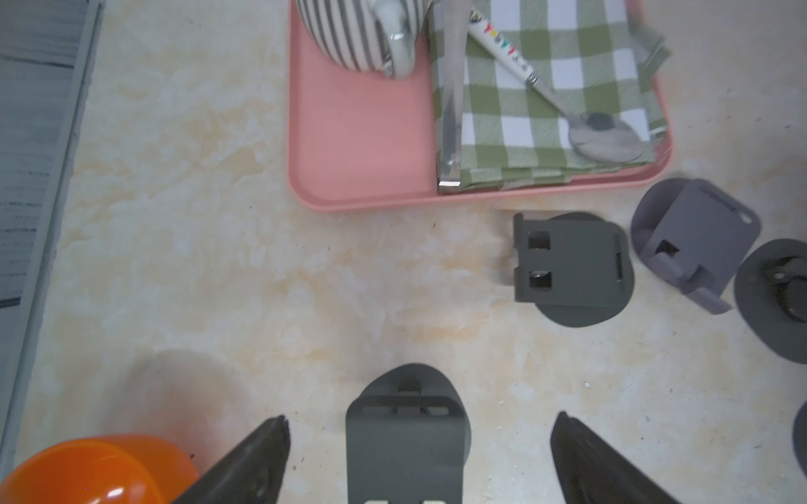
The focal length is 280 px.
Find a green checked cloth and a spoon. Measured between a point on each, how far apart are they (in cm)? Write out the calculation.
Green checked cloth: at (578, 40), depth ≈ 23.3 cm
Spoon: at (603, 139), depth ≈ 21.4 cm
Offset across the image ≈ 8.5 cm
Depth offset = 23.3 - 21.4 = 1.9 cm
Total distance = √(offset across the image² + depth offset²) = √(8.5² + 1.9²) = 8.7 cm
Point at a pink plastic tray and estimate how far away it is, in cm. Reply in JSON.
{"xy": [359, 142], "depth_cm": 23.6}
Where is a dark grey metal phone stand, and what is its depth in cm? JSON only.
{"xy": [693, 229], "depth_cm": 20.1}
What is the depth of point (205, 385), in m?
0.21
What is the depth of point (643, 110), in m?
0.22
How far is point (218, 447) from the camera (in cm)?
20.3
